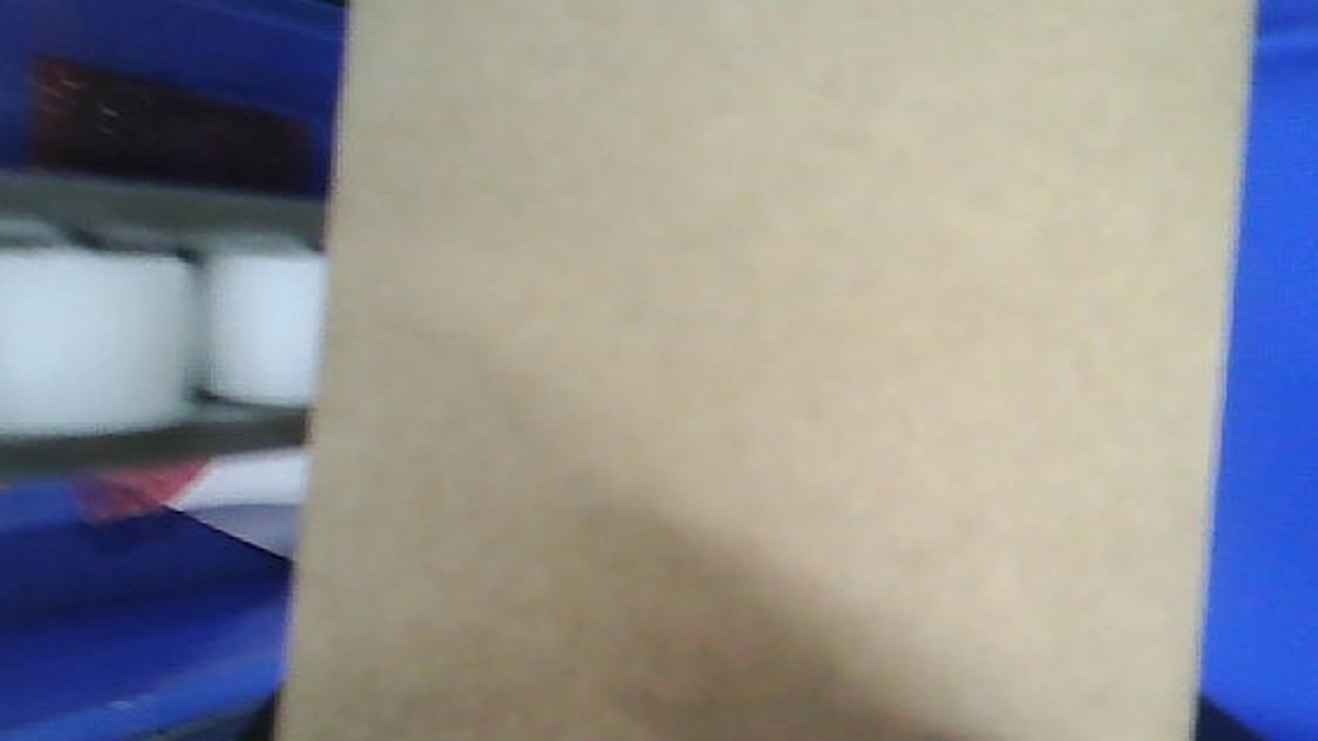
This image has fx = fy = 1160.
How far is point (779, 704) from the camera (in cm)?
7.6
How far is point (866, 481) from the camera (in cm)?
7.5
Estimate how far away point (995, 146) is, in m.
0.075
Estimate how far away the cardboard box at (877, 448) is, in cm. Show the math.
Physical span ≈ 5.9 cm
Edge pixels: (320, 400), (1210, 477)
Apparent span = sqrt((1210 - 320)^2 + (477 - 400)^2) = 893 px
Depth = focal length * physical span / apparent span = 1160 * 5.9 / 893 = 7.7 cm
